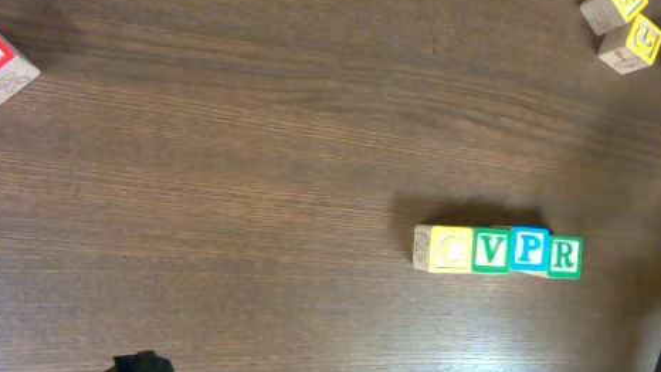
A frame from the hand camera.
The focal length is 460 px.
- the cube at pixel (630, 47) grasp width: 4 centimetres
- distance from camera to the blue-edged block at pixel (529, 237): 32 centimetres
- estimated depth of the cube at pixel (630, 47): 35 centimetres
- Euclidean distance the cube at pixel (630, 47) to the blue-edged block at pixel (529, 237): 17 centimetres
